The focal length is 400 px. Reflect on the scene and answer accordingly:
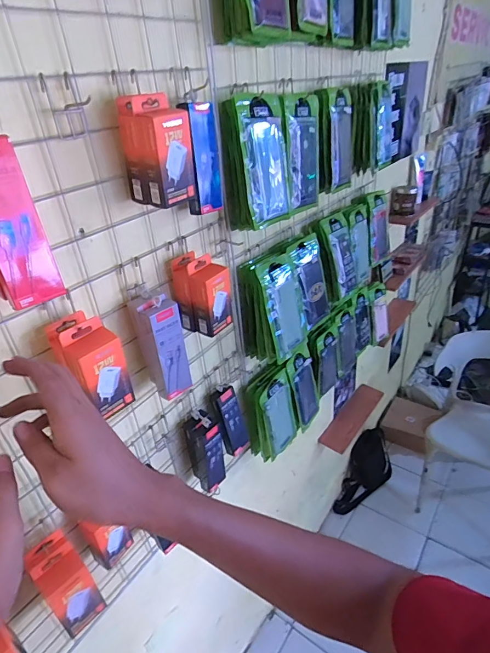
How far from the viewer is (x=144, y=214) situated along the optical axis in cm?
58.1

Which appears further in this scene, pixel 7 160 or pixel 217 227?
pixel 217 227

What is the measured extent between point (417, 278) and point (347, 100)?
136.1cm

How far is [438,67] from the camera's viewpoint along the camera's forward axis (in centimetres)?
142.9

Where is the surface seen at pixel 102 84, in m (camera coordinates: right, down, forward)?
(-0.173, -0.295, 0.487)

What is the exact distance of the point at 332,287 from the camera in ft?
3.30

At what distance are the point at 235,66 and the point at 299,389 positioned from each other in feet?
2.30

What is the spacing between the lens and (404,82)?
1217mm

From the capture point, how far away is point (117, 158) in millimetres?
523

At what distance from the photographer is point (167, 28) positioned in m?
0.54

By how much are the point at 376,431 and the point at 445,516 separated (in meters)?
0.44

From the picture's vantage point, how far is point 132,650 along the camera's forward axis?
861 millimetres

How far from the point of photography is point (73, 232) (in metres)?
0.50

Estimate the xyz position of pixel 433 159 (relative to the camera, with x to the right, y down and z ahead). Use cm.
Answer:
(77.3, -68.7, 164.4)

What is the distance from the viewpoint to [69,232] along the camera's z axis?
50.0 cm

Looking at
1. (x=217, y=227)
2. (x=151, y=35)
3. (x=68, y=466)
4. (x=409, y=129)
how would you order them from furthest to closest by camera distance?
(x=409, y=129)
(x=217, y=227)
(x=151, y=35)
(x=68, y=466)

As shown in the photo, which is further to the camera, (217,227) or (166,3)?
(217,227)

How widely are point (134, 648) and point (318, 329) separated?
2.787ft

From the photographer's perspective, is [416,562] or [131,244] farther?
[416,562]

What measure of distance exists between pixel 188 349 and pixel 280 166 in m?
0.37

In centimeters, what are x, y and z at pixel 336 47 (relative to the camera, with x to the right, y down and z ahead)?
(19.3, -59.1, 84.9)

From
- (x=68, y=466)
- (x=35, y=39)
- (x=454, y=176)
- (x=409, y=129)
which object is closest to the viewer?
(x=68, y=466)

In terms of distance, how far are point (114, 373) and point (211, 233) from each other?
12.76 inches
